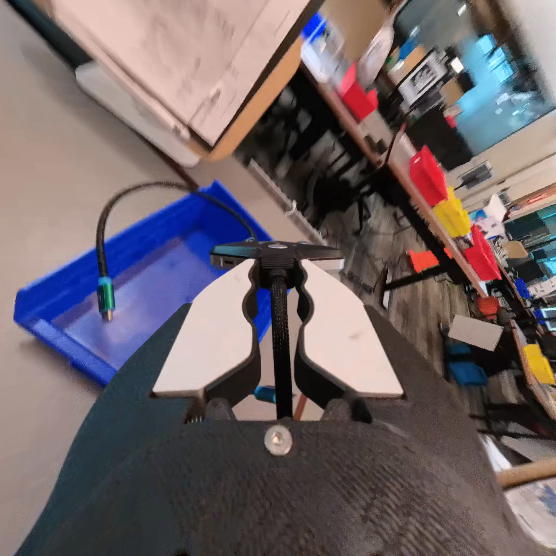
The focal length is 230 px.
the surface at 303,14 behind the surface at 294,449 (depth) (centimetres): 26.5
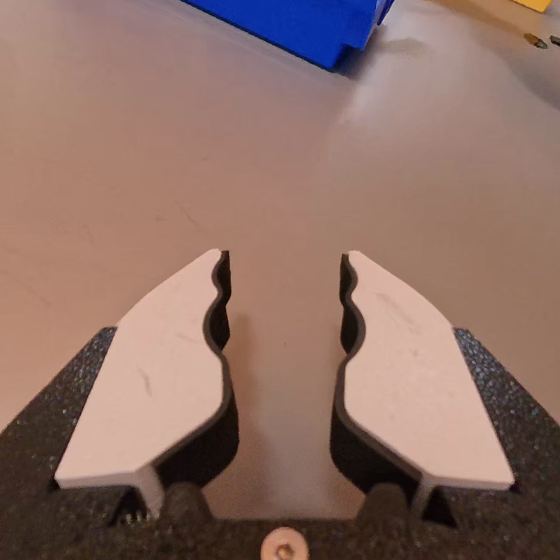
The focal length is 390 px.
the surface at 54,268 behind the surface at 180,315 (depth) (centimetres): 8.1
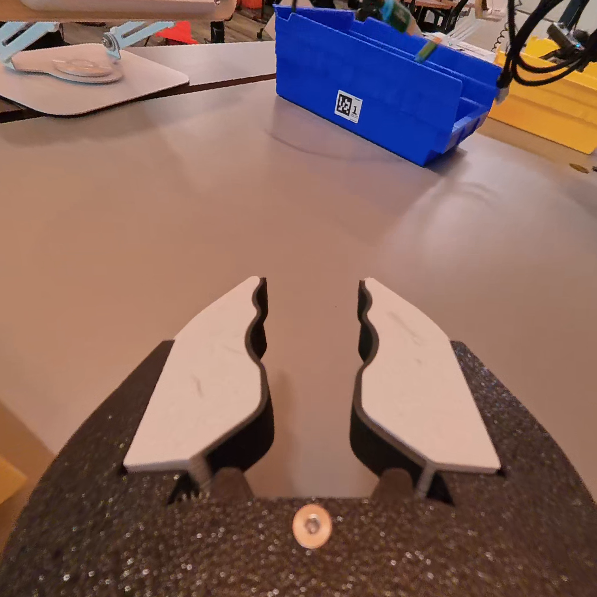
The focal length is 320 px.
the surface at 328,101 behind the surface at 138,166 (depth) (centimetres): 15.2
